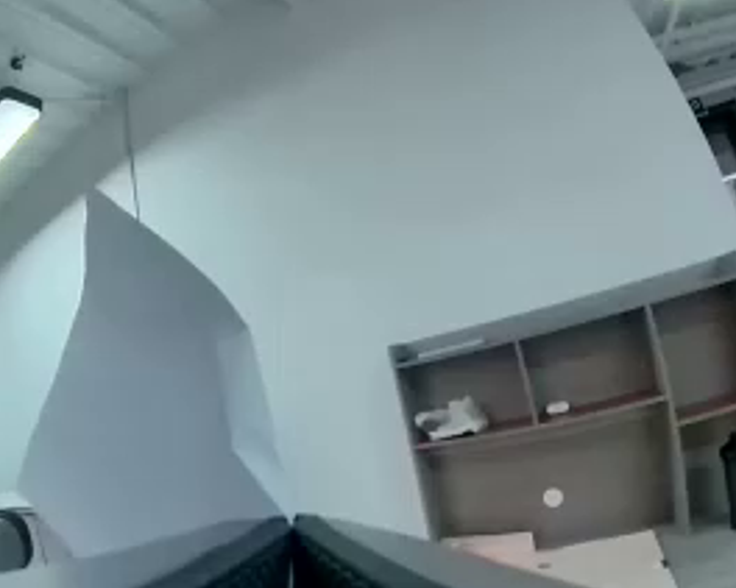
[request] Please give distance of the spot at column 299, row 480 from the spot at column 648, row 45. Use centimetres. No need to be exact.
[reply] 170 cm
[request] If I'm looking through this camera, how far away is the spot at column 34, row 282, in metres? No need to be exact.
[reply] 2.02 m
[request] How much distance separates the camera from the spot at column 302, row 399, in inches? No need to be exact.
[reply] 52 in
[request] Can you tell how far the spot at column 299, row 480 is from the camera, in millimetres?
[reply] 1307 mm
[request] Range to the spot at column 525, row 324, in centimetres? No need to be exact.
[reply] 110 cm
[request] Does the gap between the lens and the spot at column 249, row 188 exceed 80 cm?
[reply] Yep
